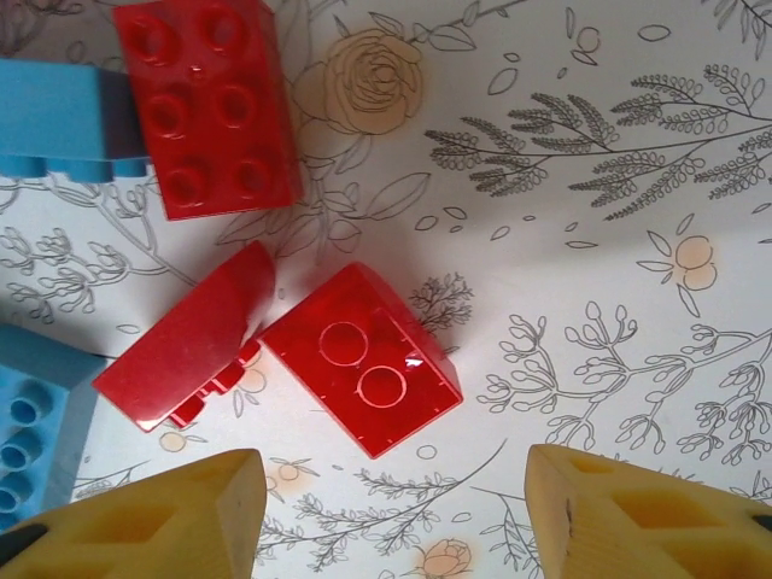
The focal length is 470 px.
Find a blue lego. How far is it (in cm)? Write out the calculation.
Pixel: (68, 115)
Edge pixels: (74, 65), (74, 180)
Size in the image = 180 − 65 = 115 px
Physical size ≈ 2.4 cm
Distance = focal length × physical size / size in the image = 470 × 2.4 / 115 = 9.8 cm
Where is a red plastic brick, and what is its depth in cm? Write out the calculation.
Pixel: (202, 57)
Edge pixels: (141, 116), (283, 92)
Size in the image = √((283 − 141)² + (116 − 92)²) = 144 px
Physical size ≈ 3.3 cm
Distance = focal length × physical size / size in the image = 470 × 3.3 / 144 = 10.8 cm
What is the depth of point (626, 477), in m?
0.075
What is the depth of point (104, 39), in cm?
12.1
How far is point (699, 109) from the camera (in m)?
0.125
